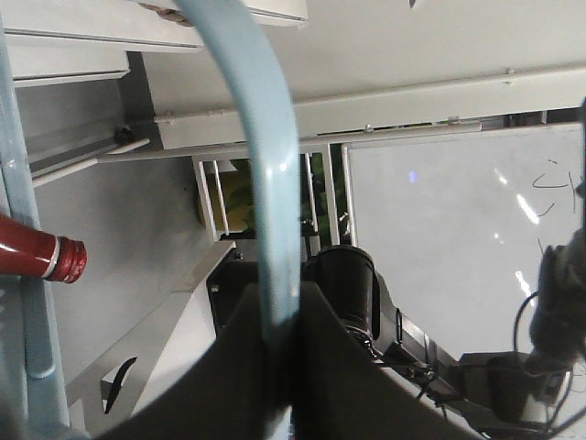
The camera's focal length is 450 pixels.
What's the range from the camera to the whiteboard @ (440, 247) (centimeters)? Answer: 114.4 centimeters.
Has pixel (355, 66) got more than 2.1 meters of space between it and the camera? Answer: No.
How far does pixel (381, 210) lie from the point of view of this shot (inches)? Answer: 45.8 inches.
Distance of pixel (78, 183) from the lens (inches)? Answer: 50.9 inches.
